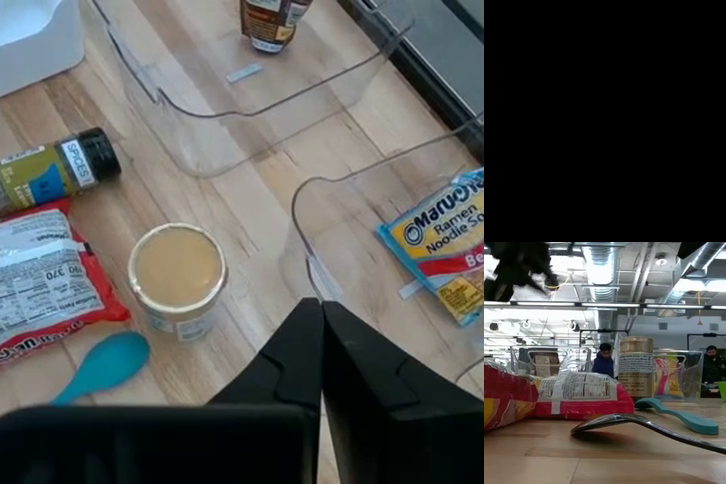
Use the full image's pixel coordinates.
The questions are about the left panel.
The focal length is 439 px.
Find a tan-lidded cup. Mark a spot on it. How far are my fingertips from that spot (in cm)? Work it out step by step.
Where the fingertips would meet: pixel (323, 317), depth ~ 10.9 cm
Tan-lidded cup: pixel (176, 275), depth ~ 26.3 cm
Ahead = object depth - fingertip depth = 26.3 - 10.9 = 15.4 cm
Right of the fingertips ~ -7.3 cm
Down from the fingertips ~ 0.1 cm
Total distance = sqrt(ahead**2 + right**2 + down**2) = sqrt(15.4**2 + (-7.3)**2 + 0.1**2) = 17.0 cm
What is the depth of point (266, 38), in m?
0.47
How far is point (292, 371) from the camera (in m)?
0.07
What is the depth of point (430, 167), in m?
0.47
